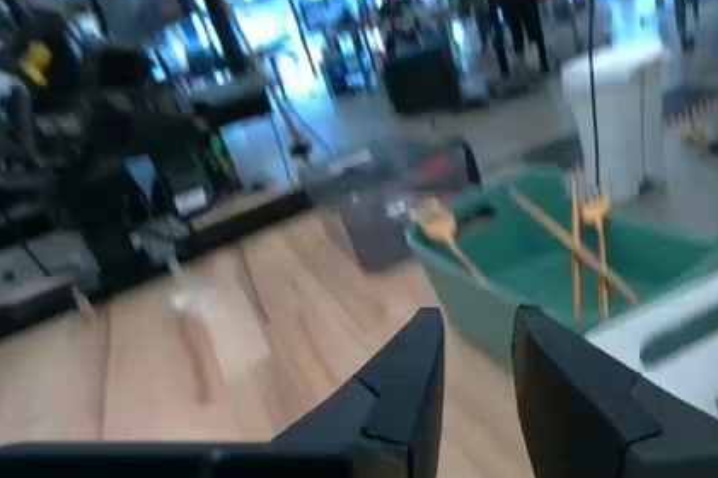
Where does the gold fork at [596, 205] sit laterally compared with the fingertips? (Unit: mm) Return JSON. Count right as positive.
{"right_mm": 114}

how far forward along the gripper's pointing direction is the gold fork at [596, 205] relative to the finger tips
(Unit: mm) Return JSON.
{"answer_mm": 303}

